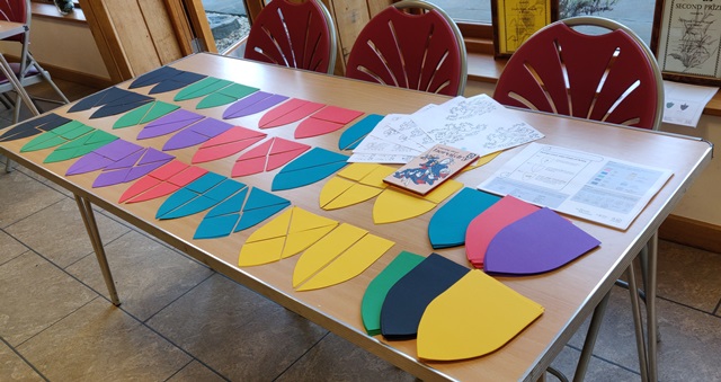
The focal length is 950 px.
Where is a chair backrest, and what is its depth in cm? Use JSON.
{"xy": [586, 74], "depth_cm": 236.6}
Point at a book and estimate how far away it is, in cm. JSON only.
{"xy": [430, 169], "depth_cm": 213.5}
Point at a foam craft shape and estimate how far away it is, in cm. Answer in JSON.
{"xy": [473, 319], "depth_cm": 170.7}
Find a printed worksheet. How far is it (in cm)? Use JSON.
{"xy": [579, 183], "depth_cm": 199.5}
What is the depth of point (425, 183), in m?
2.085
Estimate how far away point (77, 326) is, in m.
3.064
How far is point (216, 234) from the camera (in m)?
2.059
